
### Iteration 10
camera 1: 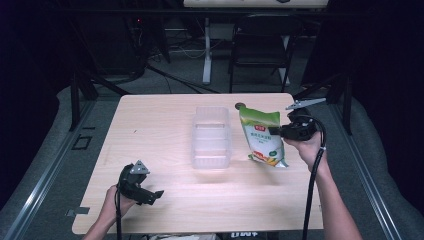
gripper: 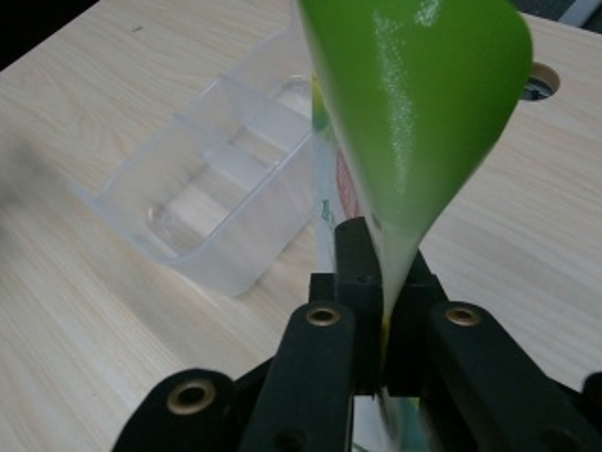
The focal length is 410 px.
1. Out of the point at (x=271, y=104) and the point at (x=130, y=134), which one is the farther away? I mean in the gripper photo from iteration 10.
The point at (x=130, y=134).

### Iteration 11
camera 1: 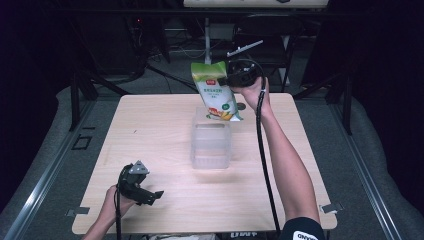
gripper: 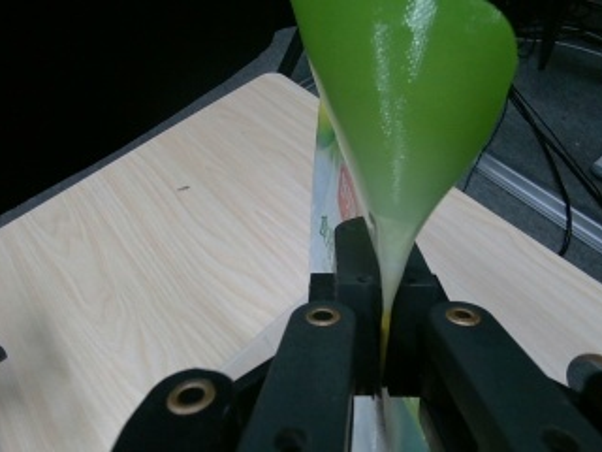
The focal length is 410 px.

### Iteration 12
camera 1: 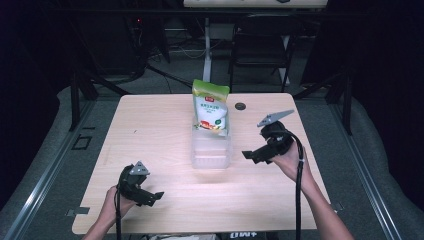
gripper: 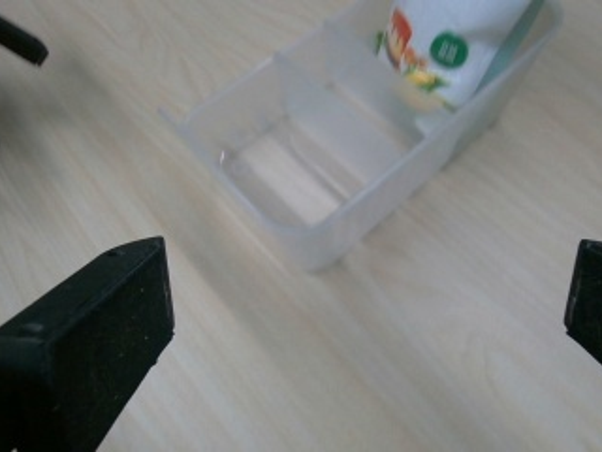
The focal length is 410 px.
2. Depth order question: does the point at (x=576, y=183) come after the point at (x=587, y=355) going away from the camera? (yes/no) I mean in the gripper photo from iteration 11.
Yes.
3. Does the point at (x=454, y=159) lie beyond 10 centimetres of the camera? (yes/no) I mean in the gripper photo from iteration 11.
No.
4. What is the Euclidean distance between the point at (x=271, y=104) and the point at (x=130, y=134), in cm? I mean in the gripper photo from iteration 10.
18.4 centimetres.
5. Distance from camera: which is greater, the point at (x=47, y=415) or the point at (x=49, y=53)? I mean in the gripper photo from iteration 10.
The point at (x=49, y=53).
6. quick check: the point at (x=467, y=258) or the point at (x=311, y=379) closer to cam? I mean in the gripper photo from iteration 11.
The point at (x=311, y=379).
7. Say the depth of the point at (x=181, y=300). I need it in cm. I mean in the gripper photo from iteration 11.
41.1 centimetres.
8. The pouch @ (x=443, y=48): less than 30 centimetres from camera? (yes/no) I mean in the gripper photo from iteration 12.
Yes.
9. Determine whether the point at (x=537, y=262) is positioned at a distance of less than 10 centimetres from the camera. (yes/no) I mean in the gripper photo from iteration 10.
No.
